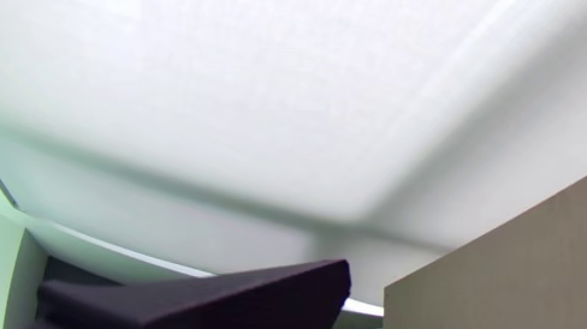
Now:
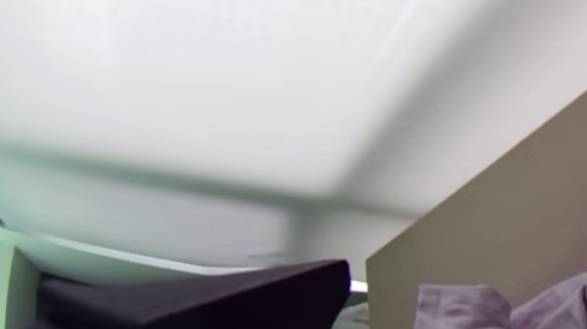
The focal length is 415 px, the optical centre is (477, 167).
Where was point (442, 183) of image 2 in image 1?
[470, 221]
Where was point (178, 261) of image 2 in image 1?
[193, 266]
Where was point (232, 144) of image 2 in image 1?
[267, 165]
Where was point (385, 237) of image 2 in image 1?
[409, 268]
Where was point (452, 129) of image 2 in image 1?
[489, 172]
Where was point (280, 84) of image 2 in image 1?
[325, 114]
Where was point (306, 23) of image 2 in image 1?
[359, 58]
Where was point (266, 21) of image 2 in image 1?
[319, 51]
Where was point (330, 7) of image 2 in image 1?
[386, 46]
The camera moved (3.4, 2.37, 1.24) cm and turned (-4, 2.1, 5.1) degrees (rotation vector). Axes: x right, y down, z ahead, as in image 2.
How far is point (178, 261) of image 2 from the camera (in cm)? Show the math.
In image 1: (193, 266)
Lens distortion: too large to triangulate
Estimated depth ≈ 96.4 cm
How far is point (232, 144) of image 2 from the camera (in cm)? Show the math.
In image 1: (267, 165)
Lens distortion: too large to triangulate
Estimated depth ≈ 61.1 cm
